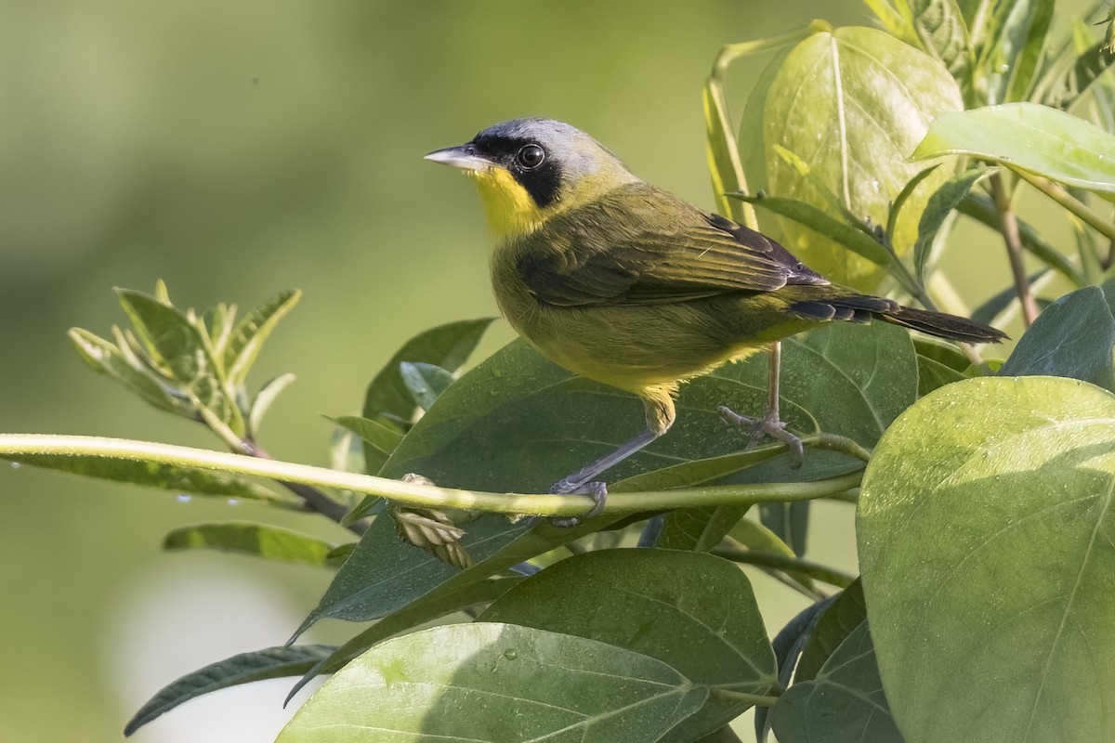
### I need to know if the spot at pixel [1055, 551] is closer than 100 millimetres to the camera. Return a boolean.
false

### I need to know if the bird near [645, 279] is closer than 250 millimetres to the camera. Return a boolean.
false

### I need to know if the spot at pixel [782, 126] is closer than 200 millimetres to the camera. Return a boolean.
false

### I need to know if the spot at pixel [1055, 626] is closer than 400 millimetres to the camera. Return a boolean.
true

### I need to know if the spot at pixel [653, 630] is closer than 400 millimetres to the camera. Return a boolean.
true

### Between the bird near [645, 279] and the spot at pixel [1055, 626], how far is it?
0.192 metres

